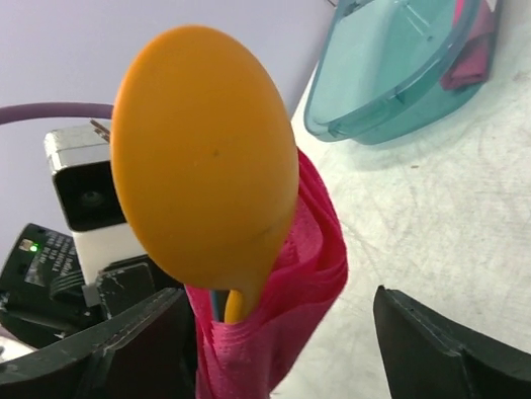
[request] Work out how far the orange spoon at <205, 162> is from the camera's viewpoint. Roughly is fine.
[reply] 6 centimeters
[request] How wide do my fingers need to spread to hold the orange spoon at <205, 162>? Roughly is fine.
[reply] 3 centimeters
